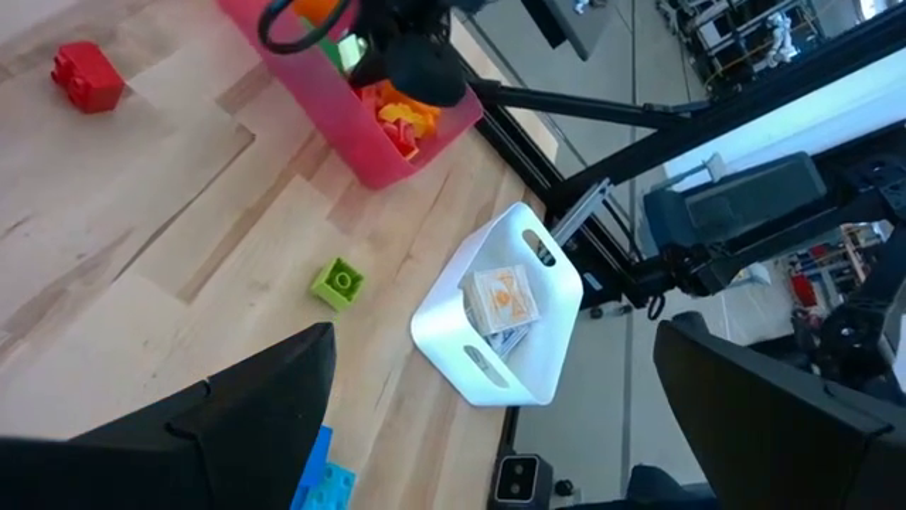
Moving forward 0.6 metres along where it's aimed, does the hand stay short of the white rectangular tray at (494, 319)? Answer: no
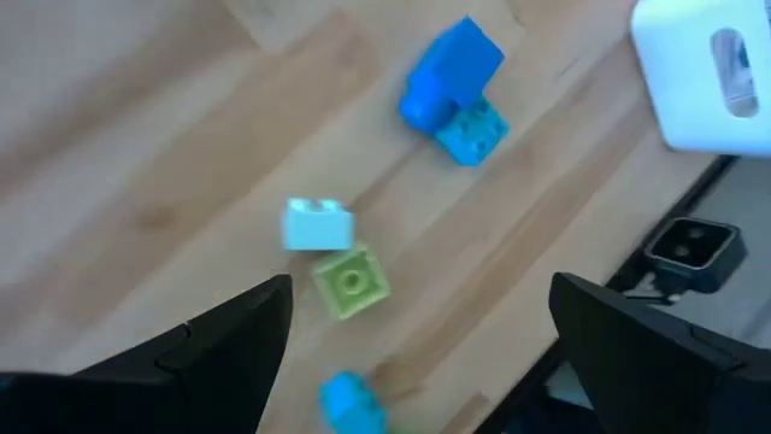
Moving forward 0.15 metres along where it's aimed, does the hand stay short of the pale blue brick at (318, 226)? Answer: no
